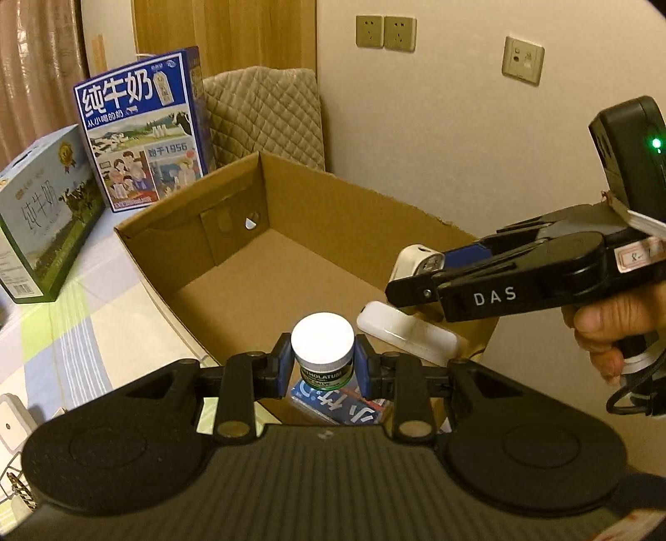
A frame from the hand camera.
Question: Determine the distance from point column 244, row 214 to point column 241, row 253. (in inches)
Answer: about 2.2 inches

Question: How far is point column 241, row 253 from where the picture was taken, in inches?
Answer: about 16.8 inches

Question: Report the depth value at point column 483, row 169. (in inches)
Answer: about 24.8 inches

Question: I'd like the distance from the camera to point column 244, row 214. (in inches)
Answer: about 16.1 inches

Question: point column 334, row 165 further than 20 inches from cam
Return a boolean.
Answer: true

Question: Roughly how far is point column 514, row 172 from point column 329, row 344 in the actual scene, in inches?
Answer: about 25.7 inches

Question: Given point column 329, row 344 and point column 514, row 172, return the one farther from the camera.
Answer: point column 514, row 172

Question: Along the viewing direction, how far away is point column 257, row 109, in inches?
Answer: about 25.4 inches

